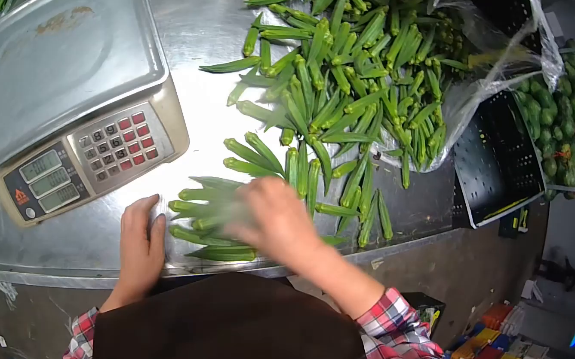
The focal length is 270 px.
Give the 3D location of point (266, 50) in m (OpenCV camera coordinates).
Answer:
(-0.034, -0.228, 0.428)

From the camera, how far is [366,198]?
1.683ft

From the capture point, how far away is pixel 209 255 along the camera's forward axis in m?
0.395

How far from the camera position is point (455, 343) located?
76.39 inches

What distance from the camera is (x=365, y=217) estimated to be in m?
0.522

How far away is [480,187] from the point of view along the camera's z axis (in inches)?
35.21

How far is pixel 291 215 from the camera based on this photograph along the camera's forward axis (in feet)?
1.053

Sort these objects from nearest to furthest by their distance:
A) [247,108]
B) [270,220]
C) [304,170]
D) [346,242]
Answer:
[270,220] → [247,108] → [304,170] → [346,242]

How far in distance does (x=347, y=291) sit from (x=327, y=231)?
0.202m

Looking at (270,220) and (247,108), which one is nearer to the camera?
(270,220)

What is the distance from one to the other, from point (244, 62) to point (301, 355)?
0.417 m

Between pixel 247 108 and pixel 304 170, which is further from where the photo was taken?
pixel 304 170

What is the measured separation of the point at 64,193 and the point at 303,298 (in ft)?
1.192

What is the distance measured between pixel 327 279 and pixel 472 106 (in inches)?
21.02

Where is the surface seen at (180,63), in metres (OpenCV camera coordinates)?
(-0.175, -0.197, 0.389)

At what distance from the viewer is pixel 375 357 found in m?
0.184

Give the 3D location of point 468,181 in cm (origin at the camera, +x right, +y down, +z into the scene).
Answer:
(75.7, 0.1, 91.3)

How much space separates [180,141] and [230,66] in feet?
0.487

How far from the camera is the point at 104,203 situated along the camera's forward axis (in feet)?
1.121

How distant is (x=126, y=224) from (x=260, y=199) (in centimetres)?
18.2

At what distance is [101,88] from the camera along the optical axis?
0.824 feet

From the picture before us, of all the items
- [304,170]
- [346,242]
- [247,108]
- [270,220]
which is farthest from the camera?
[346,242]

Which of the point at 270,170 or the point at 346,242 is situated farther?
the point at 346,242
